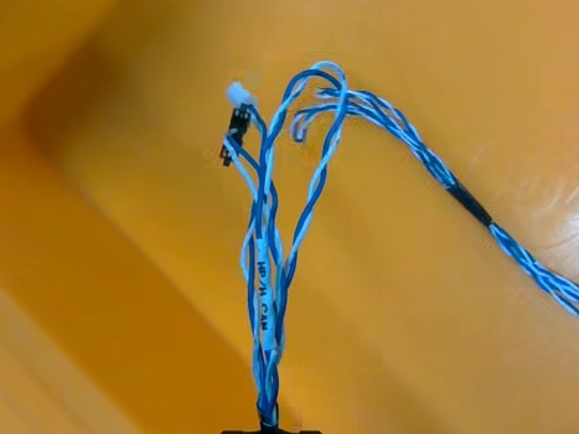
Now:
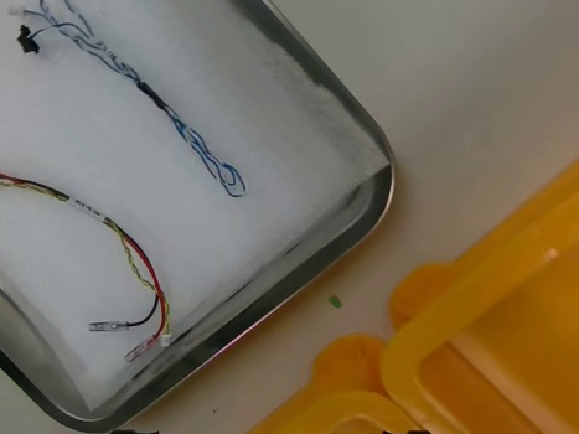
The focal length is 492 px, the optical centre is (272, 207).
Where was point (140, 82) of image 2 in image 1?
out of view
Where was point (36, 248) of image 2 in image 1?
out of view
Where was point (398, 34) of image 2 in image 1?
out of view
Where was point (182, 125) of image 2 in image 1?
out of view
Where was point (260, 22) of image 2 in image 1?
out of view
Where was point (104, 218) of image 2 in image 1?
out of view
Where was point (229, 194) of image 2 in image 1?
out of view
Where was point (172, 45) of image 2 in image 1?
out of view
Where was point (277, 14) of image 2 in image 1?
out of view
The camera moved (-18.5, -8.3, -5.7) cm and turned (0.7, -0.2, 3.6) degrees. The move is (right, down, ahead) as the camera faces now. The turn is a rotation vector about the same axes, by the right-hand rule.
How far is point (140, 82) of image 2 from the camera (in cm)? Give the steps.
Same point in image 1: out of view, so can't triangulate
Depth ~ 25.9 cm
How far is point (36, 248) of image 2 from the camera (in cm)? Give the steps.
Same point in image 1: out of view, so can't triangulate
Depth ~ 29.6 cm
